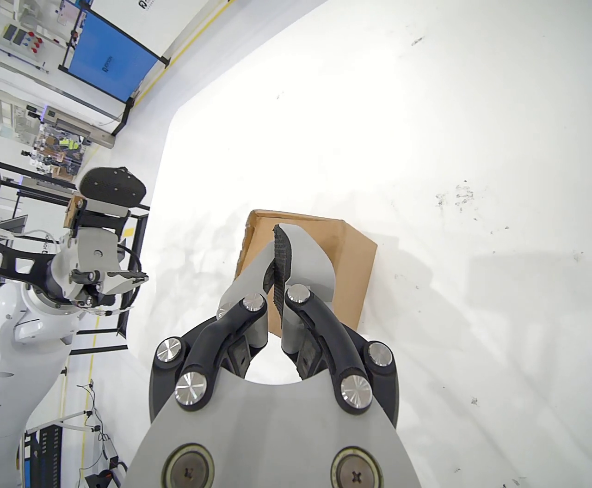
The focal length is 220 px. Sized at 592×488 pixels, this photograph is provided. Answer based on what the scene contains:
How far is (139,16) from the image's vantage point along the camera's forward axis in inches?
80.97

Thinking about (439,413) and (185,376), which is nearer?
(185,376)

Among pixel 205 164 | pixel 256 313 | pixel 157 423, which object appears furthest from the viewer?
pixel 205 164

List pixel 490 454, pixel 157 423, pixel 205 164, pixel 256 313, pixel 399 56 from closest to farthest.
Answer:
pixel 157 423, pixel 256 313, pixel 490 454, pixel 399 56, pixel 205 164

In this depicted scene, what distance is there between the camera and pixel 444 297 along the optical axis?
0.15 m

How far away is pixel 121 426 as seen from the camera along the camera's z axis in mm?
1820

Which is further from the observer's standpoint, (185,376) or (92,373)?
(92,373)

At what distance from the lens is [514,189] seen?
14.0 cm

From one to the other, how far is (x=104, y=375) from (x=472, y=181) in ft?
10.39

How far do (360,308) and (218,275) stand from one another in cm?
20.9

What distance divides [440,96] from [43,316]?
47.0cm

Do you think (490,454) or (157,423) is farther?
(490,454)

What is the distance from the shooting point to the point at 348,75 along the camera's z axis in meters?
0.24

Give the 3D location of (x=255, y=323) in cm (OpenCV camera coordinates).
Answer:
(-1.2, 3.0, 7.9)

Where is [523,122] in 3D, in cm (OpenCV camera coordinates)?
(16.6, -8.3, 14.1)

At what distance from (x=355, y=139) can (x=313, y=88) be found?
0.11m

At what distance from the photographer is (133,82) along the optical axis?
2686mm

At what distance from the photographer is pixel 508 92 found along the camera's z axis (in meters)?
0.15

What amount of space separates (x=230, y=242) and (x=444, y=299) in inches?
10.05

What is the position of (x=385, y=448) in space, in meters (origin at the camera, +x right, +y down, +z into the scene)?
(0.022, 0.048, 0.049)

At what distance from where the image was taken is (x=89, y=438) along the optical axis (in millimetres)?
2177

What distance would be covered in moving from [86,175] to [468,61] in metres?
0.35

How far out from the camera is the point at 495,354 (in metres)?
0.13
